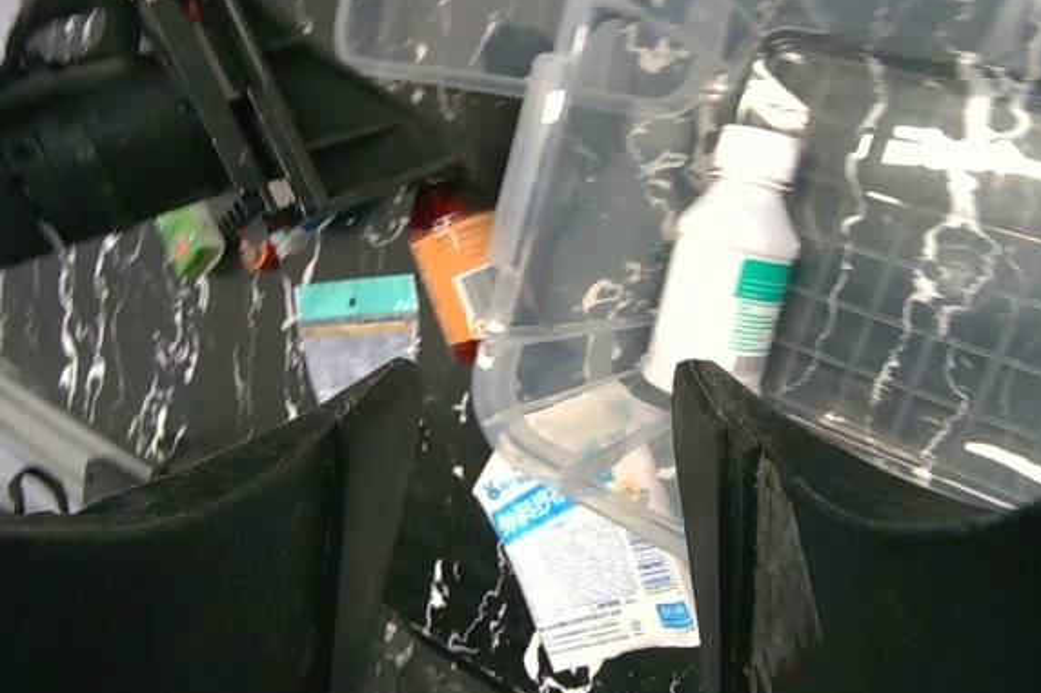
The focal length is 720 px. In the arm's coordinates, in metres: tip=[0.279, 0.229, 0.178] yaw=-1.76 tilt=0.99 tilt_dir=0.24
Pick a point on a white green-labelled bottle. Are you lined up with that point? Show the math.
White green-labelled bottle: pixel (728, 275)
Where the gripper would land, going straight down: (735, 334)
Offset right in the picture: about -0.001 m
Offset up in the picture: about 0.021 m
Picture right, in the arm's axes = (cos(yaw), sin(yaw)) = (cos(-1.76), sin(-1.76)) = (-0.188, -0.982)
Picture up, in the arm's axes = (-sin(yaw), cos(yaw)) = (0.982, -0.188)
Move = offset right * picture right + offset up * picture up = -0.001 * (-0.188, -0.982) + 0.021 * (0.982, -0.188) = (0.021, -0.003) m
Goal = tip + move = (0.279, 0.229) + (0.021, -0.003) = (0.300, 0.226) m
Length of the move = sqrt(0.021^2 + (-0.003)^2) = 0.021 m
Lined up (within 0.02 m)? 0.021 >= 0.02, so no
